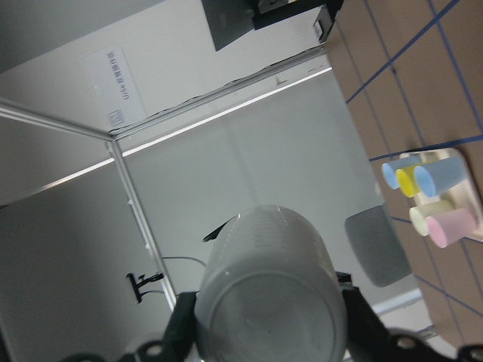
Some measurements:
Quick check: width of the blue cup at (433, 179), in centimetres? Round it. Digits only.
6
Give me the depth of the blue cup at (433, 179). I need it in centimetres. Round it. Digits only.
73
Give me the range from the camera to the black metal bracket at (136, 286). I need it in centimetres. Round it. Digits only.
135
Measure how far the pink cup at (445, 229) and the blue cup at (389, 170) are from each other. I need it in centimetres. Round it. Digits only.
23
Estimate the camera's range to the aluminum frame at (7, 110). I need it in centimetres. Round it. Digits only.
81
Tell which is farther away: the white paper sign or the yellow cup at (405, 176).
white paper sign
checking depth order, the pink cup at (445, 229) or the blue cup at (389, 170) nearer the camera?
pink cup
